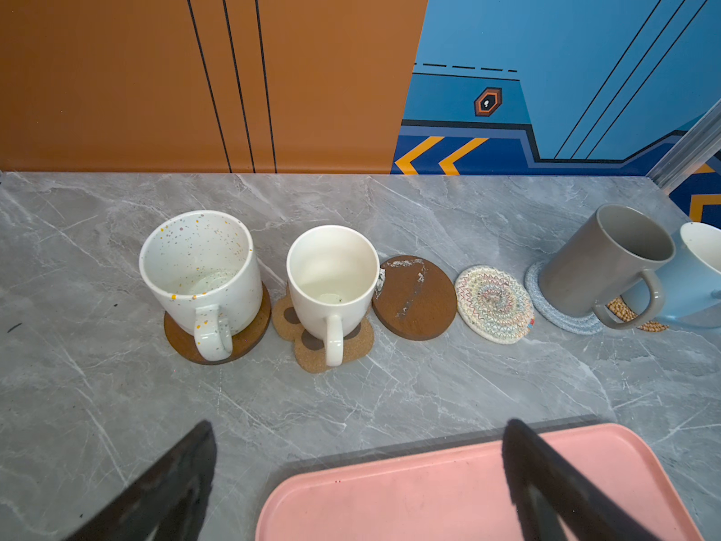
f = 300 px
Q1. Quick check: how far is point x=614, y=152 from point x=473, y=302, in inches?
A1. The estimated distance from point x=473, y=302 to point x=614, y=152 is 19.3 inches.

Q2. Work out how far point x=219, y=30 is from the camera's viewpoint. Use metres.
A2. The range from the camera to point x=219, y=30 is 0.357 metres.

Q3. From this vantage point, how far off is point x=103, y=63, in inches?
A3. Relative to the camera, point x=103, y=63 sits at a depth of 14.3 inches.

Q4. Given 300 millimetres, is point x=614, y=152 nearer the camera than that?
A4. nope

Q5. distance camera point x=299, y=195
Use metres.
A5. The depth of point x=299, y=195 is 0.466 metres.

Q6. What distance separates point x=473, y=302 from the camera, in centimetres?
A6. Along the camera's viewing axis, point x=473, y=302 is 38.7 centimetres out.

